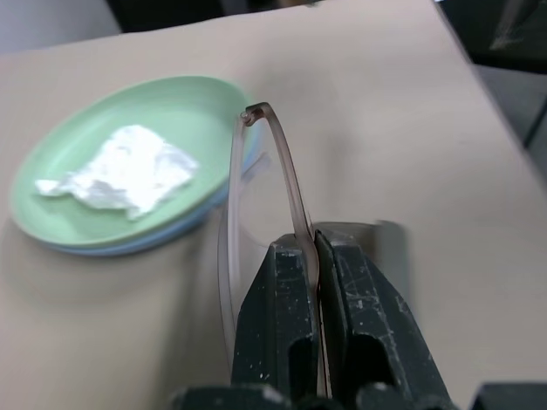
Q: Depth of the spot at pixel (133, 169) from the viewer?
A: Along the camera's viewing axis, the spot at pixel (133, 169) is 0.262 meters out.
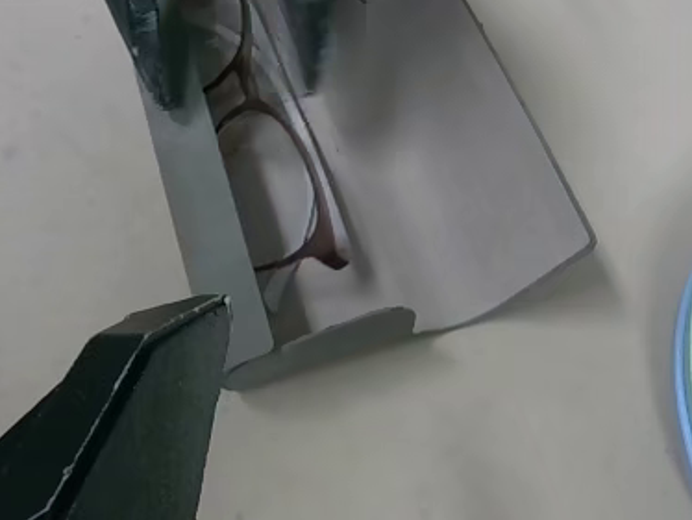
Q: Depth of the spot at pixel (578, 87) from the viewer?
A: Along the camera's viewing axis, the spot at pixel (578, 87) is 0.289 meters out.
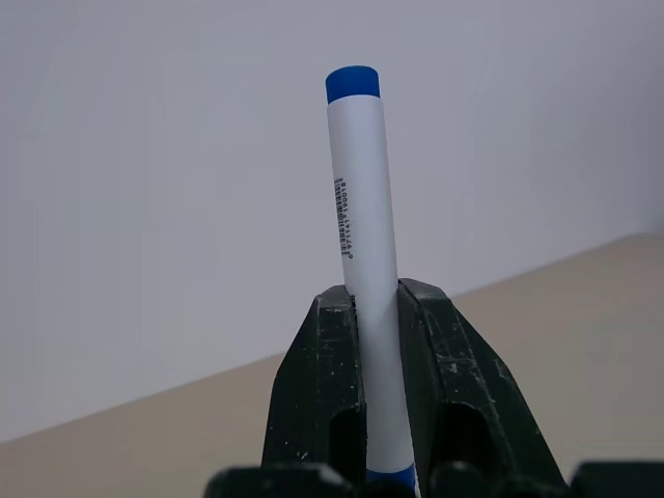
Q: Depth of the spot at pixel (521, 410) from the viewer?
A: Along the camera's viewing axis, the spot at pixel (521, 410) is 0.059 meters out.
